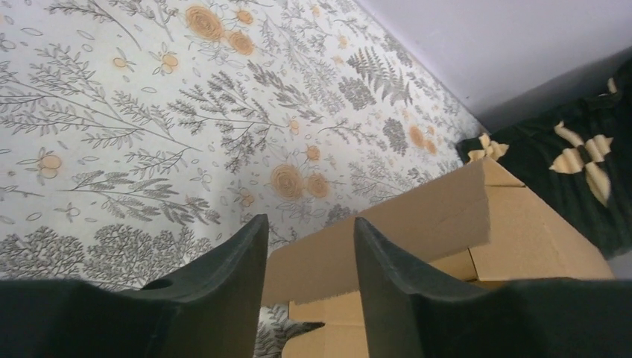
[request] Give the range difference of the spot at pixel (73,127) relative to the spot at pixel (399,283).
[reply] roughly 15.1 cm
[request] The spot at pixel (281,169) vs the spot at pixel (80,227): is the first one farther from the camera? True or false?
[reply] true
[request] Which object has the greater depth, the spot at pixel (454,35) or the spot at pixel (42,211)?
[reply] the spot at pixel (454,35)
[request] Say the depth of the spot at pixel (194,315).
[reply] roughly 5.4 cm
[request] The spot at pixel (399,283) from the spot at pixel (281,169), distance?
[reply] roughly 26.7 cm
